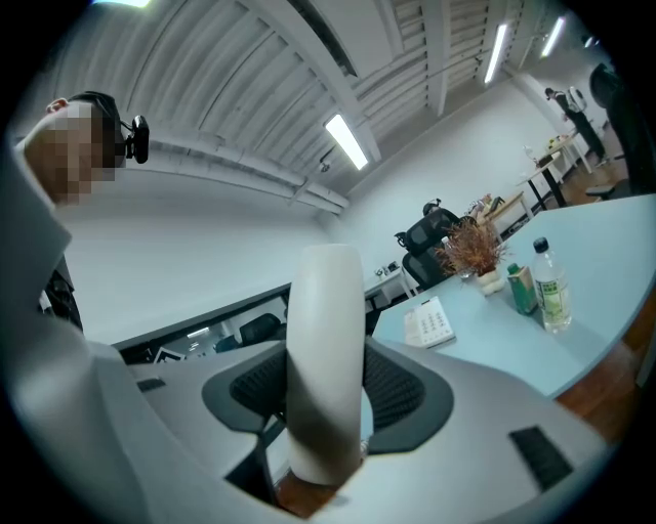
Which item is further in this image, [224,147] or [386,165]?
[386,165]

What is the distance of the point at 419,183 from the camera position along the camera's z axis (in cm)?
258.2

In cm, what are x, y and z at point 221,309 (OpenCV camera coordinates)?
(-90.6, 40.4, 113.5)

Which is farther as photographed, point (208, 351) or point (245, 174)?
point (245, 174)

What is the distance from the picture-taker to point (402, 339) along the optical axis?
0.544 meters

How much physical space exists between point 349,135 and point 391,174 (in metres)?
1.698

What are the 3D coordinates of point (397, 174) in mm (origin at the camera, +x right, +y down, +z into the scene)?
(1402, -1800, 2773)

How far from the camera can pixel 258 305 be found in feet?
5.708

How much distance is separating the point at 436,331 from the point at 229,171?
1910 mm

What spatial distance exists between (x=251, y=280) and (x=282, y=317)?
719mm

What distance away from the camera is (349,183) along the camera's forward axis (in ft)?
10.636

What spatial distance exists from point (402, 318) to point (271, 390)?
2.593 feet

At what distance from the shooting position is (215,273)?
1.219 meters

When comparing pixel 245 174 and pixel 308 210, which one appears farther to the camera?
pixel 308 210

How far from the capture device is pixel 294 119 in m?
1.515

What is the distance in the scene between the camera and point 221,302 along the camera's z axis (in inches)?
44.11

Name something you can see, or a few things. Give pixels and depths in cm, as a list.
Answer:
- handset (325,349): 7.6 cm

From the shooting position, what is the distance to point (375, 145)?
240.9cm
